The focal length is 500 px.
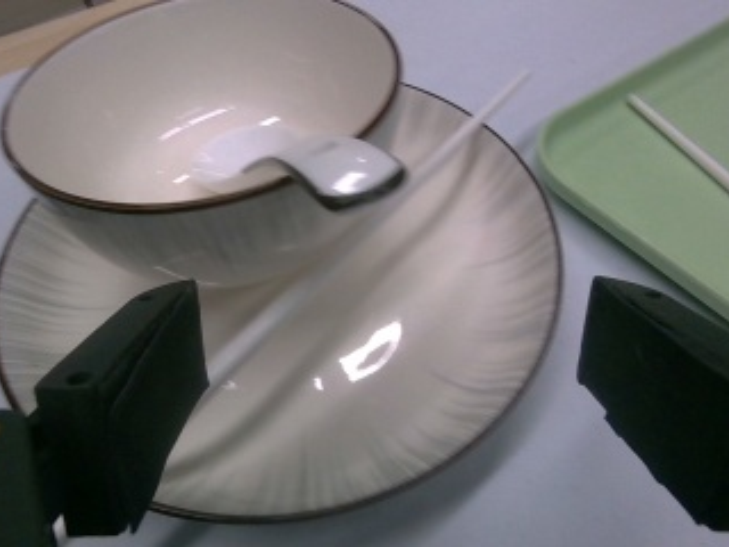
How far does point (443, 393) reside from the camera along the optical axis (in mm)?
150

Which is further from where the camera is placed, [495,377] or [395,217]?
[395,217]

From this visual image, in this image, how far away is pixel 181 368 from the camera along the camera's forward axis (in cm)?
8.3

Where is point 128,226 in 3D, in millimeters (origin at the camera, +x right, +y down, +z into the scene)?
(-56, -11, 116)

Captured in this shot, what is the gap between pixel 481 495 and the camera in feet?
0.472

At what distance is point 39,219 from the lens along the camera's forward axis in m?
0.168

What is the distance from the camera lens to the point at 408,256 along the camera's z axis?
18.7cm

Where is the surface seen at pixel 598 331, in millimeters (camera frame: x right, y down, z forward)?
(41, 10, 89)

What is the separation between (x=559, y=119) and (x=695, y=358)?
18.1 cm

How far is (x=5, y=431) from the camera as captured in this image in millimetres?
57

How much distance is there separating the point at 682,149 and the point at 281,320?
0.195 m

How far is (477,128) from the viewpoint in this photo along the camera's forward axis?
195mm

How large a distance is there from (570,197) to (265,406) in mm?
143

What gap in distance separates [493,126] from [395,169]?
0.167 metres

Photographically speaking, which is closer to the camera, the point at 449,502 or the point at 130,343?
the point at 130,343

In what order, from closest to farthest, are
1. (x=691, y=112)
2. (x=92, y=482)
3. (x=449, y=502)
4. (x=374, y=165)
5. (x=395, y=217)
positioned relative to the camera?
1. (x=92, y=482)
2. (x=374, y=165)
3. (x=449, y=502)
4. (x=395, y=217)
5. (x=691, y=112)

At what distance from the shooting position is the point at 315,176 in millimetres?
94
